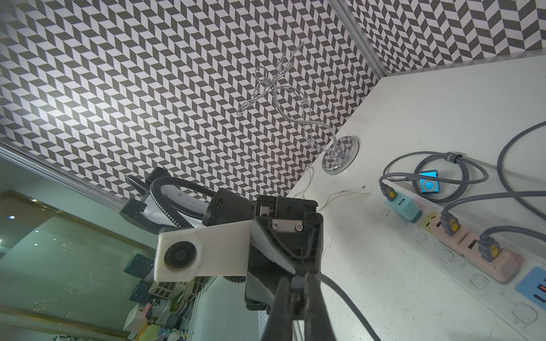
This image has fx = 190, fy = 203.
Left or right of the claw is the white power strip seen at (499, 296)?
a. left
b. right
b.
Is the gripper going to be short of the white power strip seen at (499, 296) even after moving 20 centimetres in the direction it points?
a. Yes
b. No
b.
